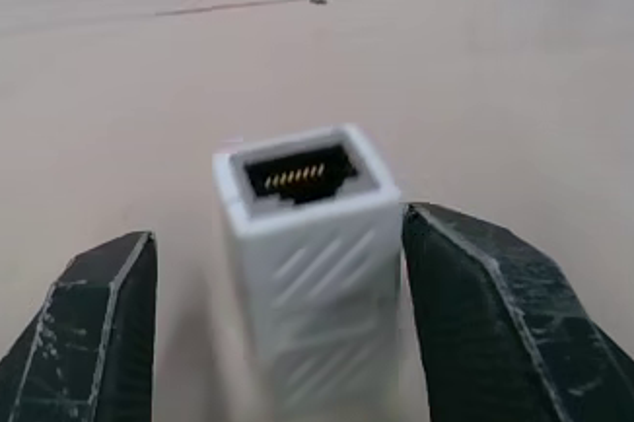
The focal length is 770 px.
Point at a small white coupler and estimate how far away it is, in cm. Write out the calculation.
Position in the image: (308, 263)
Edges: (239, 287), (399, 253)
Span in the image = sqrt((399 - 239)**2 + (287 - 253)**2) = 164 px
Physical span ~ 2.2 cm
Depth = focal length * physical span / span in the image = 770 * 2.2 / 164 = 10.3 cm
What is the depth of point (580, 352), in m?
0.065
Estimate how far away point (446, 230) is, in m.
0.092
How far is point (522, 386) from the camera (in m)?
0.065
